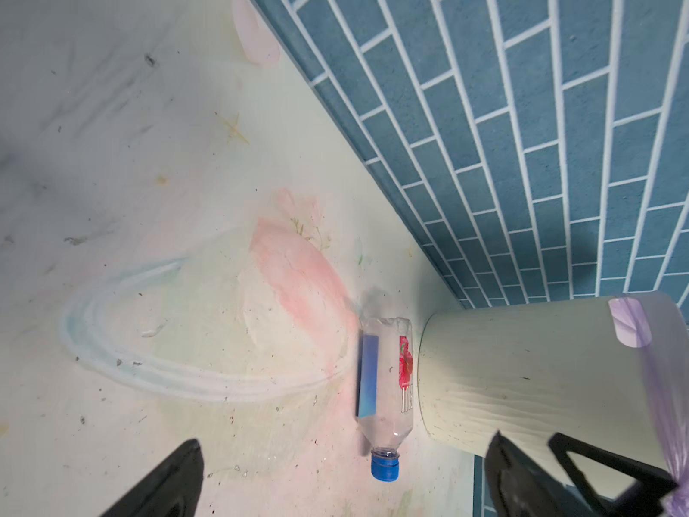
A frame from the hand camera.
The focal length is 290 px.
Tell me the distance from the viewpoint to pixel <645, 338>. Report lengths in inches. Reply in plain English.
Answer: I'd estimate 12.6 inches.
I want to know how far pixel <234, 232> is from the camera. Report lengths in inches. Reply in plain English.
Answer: That's 9.1 inches.
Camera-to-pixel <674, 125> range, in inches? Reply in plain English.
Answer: Its depth is about 12.1 inches.
